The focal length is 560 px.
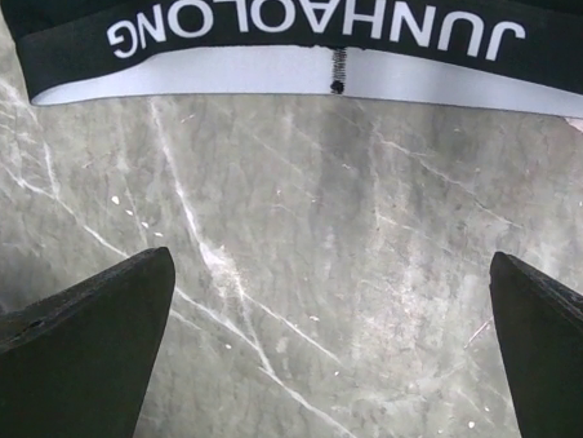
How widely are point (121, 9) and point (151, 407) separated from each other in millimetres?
207

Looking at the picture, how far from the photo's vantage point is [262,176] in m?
0.27

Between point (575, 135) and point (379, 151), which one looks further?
point (379, 151)

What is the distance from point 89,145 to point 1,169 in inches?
2.29

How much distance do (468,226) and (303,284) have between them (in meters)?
0.08

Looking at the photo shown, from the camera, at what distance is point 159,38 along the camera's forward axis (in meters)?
0.26

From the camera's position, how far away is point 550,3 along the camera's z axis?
0.21 meters

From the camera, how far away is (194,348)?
30.0 centimetres

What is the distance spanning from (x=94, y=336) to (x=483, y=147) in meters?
0.18

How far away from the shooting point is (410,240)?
0.25 meters

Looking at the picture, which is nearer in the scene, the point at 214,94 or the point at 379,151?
the point at 379,151

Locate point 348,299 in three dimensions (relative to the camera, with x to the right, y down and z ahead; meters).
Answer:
(0.028, 0.038, 0.267)

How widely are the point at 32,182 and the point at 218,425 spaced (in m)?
0.16

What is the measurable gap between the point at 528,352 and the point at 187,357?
220 mm

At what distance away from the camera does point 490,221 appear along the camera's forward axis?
0.24m

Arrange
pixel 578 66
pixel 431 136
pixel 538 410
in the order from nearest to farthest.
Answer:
pixel 538 410
pixel 578 66
pixel 431 136

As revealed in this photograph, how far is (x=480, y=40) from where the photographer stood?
220mm

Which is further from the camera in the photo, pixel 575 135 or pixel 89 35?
pixel 89 35

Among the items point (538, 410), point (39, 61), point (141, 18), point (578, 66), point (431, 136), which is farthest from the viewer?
point (39, 61)

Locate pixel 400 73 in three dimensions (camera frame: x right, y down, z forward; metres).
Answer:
(0.048, -0.064, 0.239)

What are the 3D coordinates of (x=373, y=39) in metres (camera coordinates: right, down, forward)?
(0.036, -0.077, 0.235)

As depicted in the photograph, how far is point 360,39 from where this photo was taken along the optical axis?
0.24 meters

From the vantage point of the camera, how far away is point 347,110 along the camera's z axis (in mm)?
251
